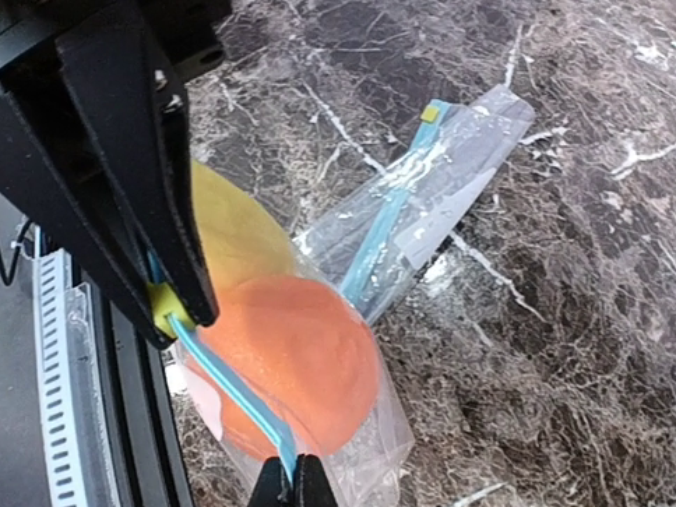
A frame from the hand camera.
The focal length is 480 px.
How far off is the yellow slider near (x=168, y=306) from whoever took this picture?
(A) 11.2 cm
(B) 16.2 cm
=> (A) 11.2 cm
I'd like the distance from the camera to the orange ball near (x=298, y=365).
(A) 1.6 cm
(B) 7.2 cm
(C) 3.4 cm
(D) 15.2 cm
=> (D) 15.2 cm
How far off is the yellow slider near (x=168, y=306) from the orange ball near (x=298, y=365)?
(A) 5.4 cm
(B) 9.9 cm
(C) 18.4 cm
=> (A) 5.4 cm
